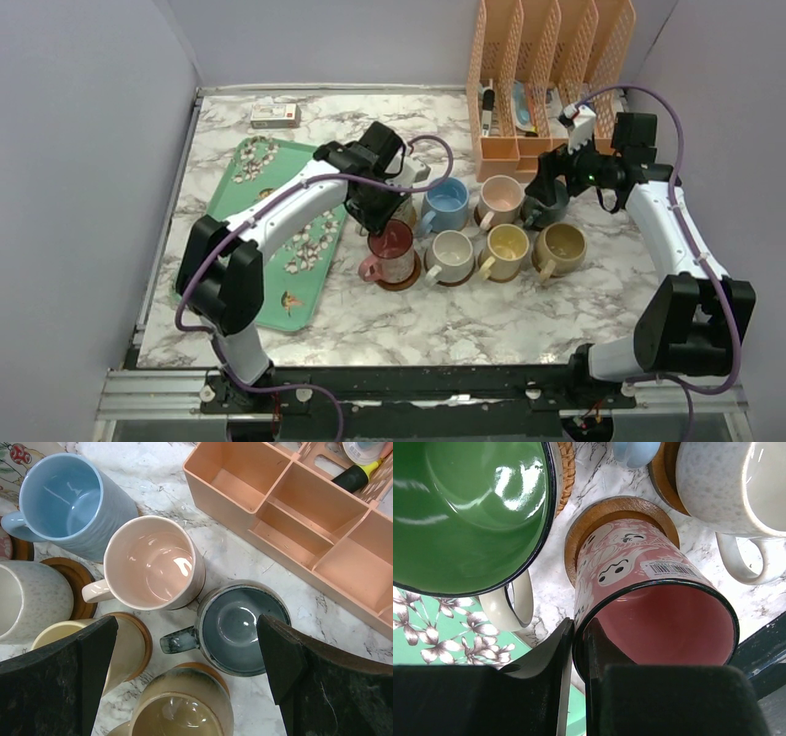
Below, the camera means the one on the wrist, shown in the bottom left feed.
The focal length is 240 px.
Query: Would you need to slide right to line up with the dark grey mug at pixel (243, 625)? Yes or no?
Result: yes
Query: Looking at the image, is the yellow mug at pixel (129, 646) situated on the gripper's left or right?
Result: left
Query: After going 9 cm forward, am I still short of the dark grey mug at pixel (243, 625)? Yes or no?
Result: no
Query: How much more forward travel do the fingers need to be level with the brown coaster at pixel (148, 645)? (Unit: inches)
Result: 2.4 in
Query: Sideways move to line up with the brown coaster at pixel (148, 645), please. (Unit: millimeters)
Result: left by 55 mm
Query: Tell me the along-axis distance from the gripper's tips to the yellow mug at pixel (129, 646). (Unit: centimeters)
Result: 3.8 cm
